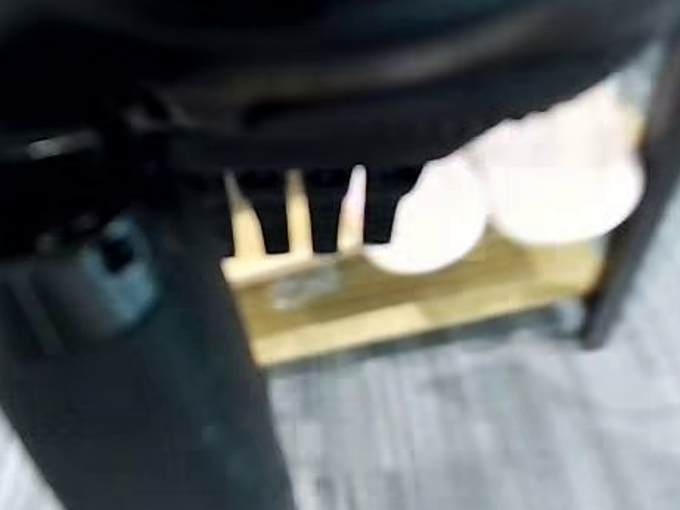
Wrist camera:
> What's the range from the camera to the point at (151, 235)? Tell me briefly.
Looks like 2.3 in.
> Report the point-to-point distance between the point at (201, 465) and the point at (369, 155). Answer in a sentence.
That's roughly 2.2 in.
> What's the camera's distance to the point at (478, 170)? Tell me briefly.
11.3 in, roughly.
